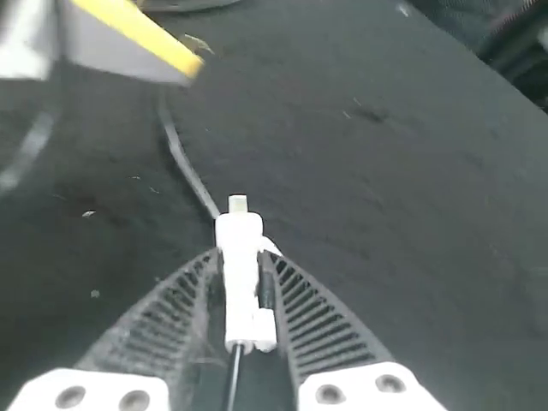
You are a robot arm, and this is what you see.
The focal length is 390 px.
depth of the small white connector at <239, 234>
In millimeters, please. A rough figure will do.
Roughly 125 millimetres
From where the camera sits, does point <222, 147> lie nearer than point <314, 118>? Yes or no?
Yes
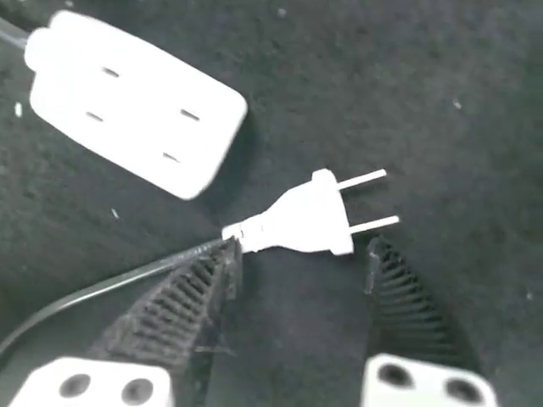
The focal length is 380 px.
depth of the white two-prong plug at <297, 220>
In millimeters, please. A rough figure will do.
Roughly 114 millimetres
